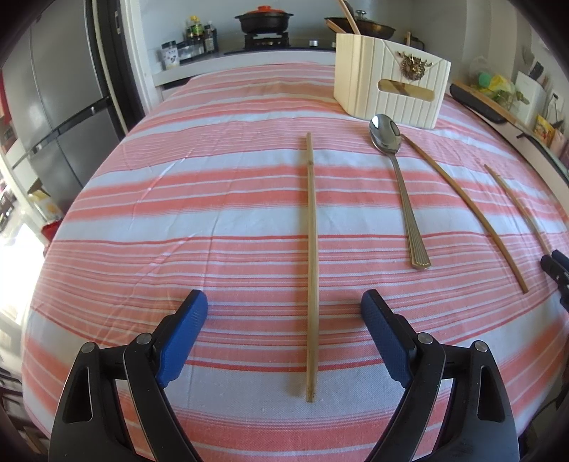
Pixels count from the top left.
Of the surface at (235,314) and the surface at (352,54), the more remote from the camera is the surface at (352,54).
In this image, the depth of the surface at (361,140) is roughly twenty-two centimetres.
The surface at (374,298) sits ten centimetres from the camera.
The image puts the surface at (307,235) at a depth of fourteen centimetres.
